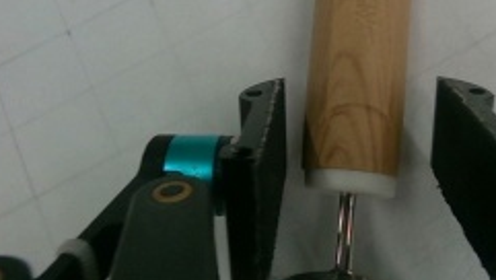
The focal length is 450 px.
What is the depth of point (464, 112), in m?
0.080
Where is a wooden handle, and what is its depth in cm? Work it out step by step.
Location: (355, 99)
Opposite edges: (316, 18), (407, 24)
Apparent size = sqrt((407 - 316)^2 + (24 - 18)^2) = 91 px
Actual size ≈ 2.1 cm
Depth = focal length * actual size / apparent size = 450 * 2.1 / 91 = 10.4 cm
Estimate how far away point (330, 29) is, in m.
0.104
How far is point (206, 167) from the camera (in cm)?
7.2
